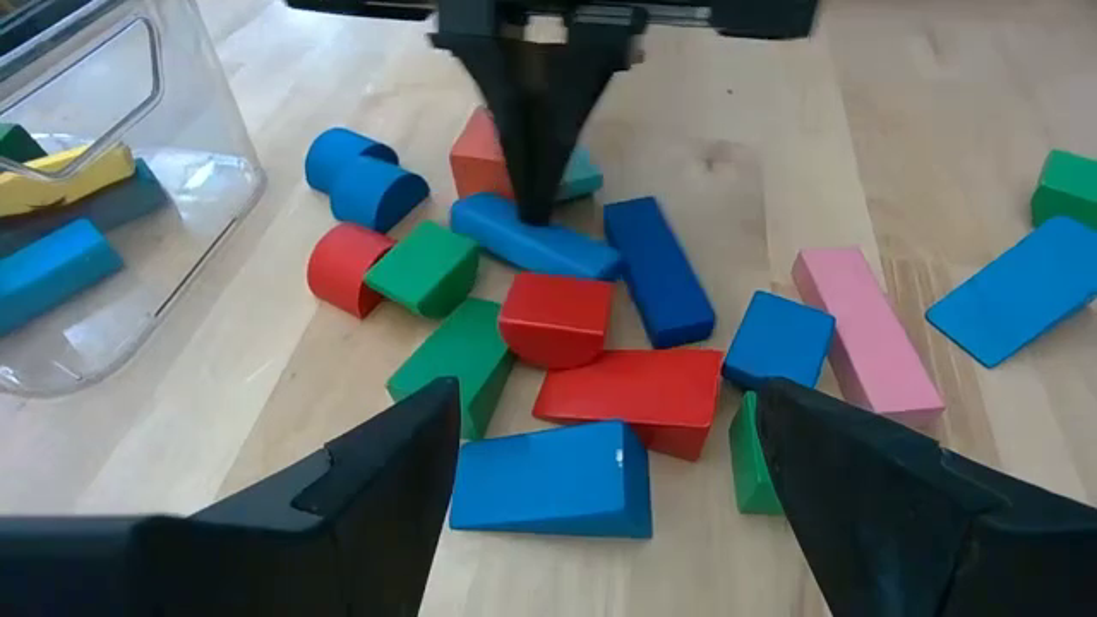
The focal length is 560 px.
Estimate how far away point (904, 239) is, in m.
0.246
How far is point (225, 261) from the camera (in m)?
0.255
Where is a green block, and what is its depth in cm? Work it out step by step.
Location: (463, 352)
Endpoints: (426, 340), (504, 383)
Size in pixels = sqrt((504 - 426)**2 + (383 - 340)**2) = 89 px
True size ~ 3.3 cm
Depth = focal length * true size / size in pixels = 560 * 3.3 / 89 = 20.8 cm
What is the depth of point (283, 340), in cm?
22.5
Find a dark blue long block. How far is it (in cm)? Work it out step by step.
Location: (660, 276)
Endpoints: (628, 284), (686, 259)
Size in pixels = sqrt((686 - 628)**2 + (284 - 259)**2) = 63 px
True size ~ 2.6 cm
Depth = focal length * true size / size in pixels = 560 * 2.6 / 63 = 23.1 cm
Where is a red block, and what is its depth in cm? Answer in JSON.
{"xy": [648, 388], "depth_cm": 18.3}
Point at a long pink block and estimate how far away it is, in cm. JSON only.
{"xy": [885, 384], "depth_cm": 18.6}
